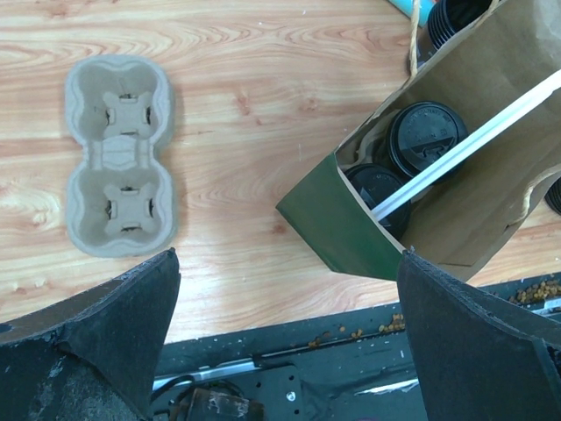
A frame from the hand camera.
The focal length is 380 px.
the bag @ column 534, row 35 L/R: right
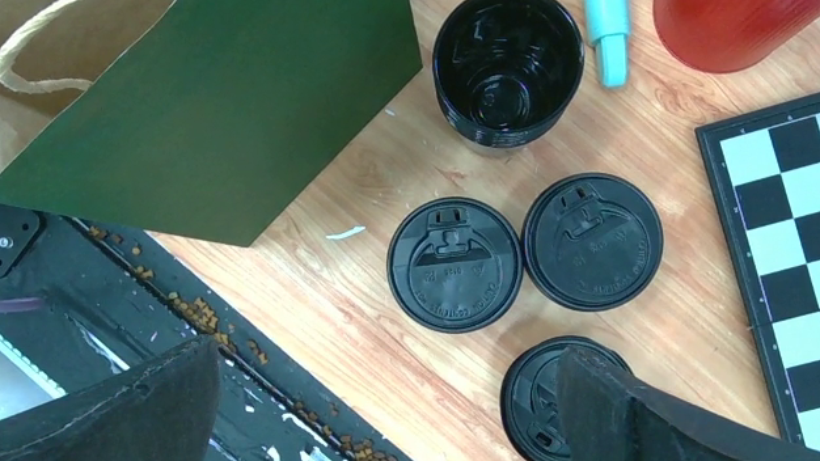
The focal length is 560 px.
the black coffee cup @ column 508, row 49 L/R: right
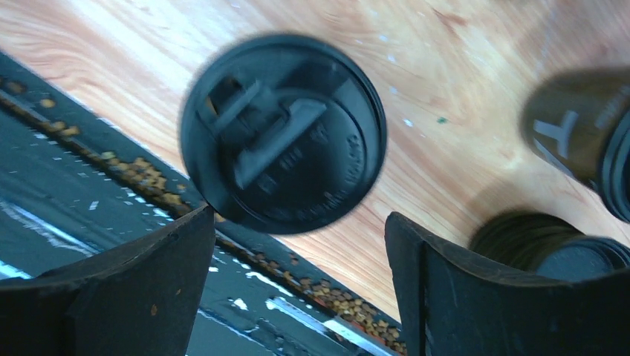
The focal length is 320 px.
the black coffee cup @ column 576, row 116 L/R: right
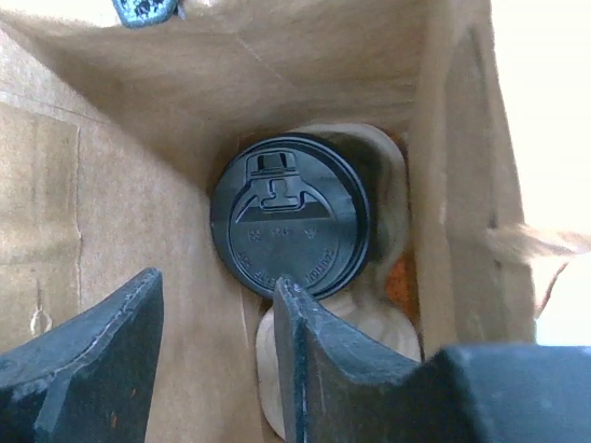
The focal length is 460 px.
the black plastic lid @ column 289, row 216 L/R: right
